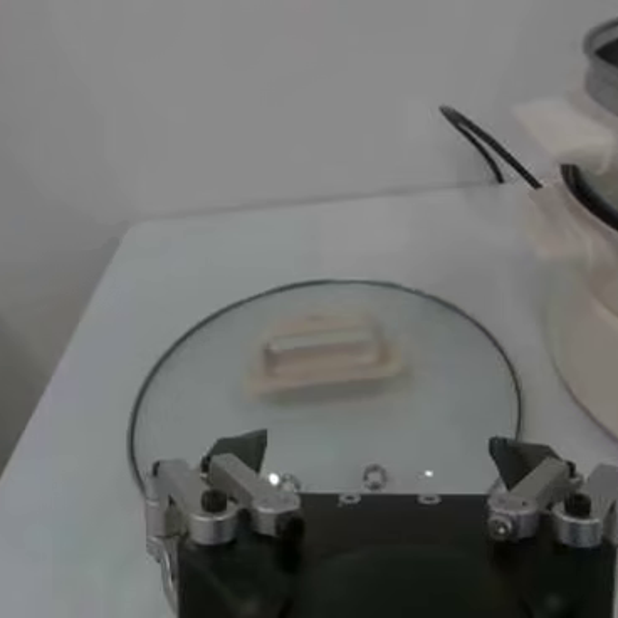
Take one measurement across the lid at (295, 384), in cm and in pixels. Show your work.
Real size ≈ 27.5 cm
Opposite edges: (146, 382), (517, 389)
Size in pixels = √((517 - 146)² + (389 - 382)²) = 371 px
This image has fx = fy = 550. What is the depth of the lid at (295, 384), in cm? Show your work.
Depth = focal length · real size / size in pixels = 550 · 27.5 / 371 = 40.8 cm
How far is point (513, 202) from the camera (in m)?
0.614
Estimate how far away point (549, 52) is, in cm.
57.2
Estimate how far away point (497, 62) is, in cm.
57.3
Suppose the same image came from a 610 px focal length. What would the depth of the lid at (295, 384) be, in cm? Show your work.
Depth = focal length · real size / size in pixels = 610 · 27.5 / 371 = 45.2 cm
